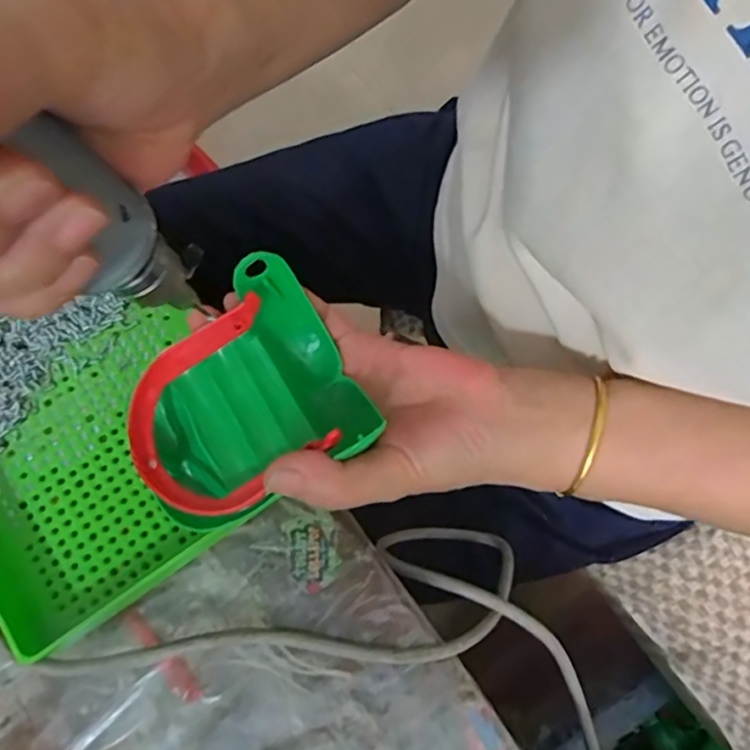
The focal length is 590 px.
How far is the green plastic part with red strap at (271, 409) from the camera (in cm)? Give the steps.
Opposite edges: (135, 467), (334, 343)
Physical size ≈ 10.2 cm
Apparent size = √((334 - 135)² + (467 - 343)²) = 234 px
Distance from the camera = focal length × physical size / apparent size = 590 × 10.2 / 234 = 25.7 cm
